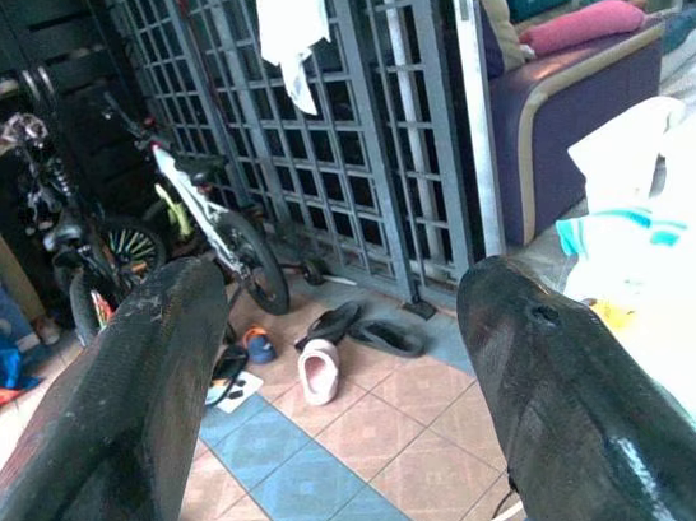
(1) Would a ruler show the pink clog as wider than 0.2 m?
[a] Yes
[b] No
Solution: [b] No
(2) Along the viewing direction, how far away is the bicycle?
[a] 1.0 m
[b] 0.5 m
[c] 1.8 m
[d] 3.2 m
Solution: [c] 1.8 m
(3) closer to camera: the dark metal gate or the white cloth?
[a] the white cloth
[b] the dark metal gate
Solution: [a] the white cloth
